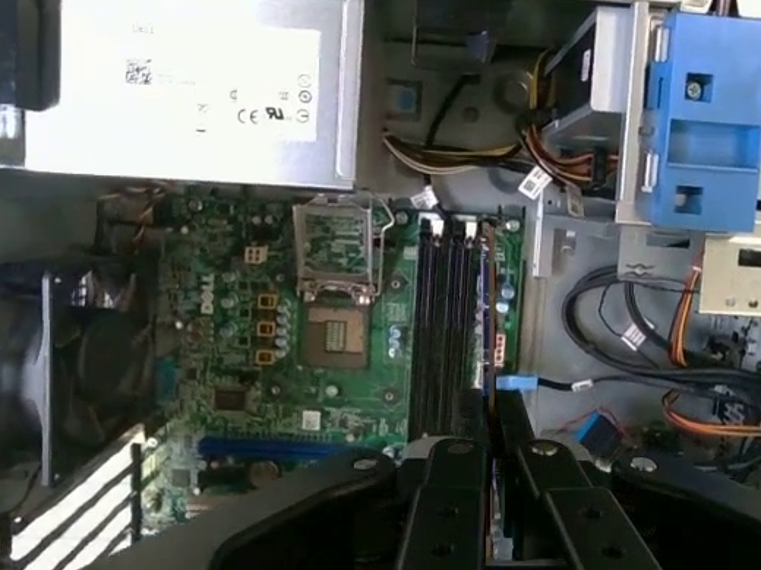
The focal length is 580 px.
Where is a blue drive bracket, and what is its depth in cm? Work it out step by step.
Pixel: (709, 86)
Edges: (693, 230), (715, 16)
Span in pixels = sqrt((715 - 693)**2 + (230 - 16)**2) = 215 px
Physical span ~ 8.1 cm
Depth = focal length * physical span / span in pixels = 580 * 8.1 / 215 = 21.9 cm
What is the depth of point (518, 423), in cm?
14.0
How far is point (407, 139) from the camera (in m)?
0.376
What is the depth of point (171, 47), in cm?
22.2
